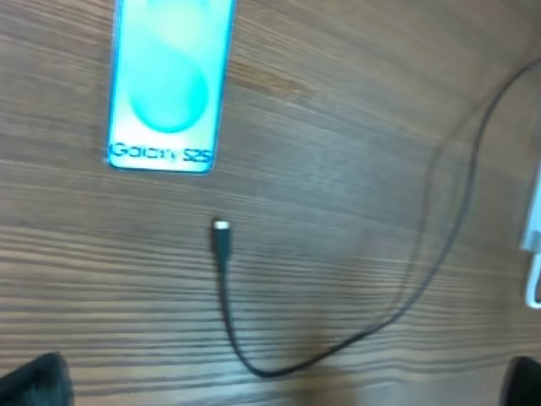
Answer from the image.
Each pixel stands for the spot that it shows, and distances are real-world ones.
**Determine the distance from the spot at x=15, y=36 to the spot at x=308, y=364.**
34.8 centimeters.

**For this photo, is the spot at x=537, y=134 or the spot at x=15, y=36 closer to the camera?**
The spot at x=15, y=36.

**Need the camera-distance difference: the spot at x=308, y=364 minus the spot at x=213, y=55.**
13.6 centimeters.

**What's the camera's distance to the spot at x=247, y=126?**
33.9 centimeters.

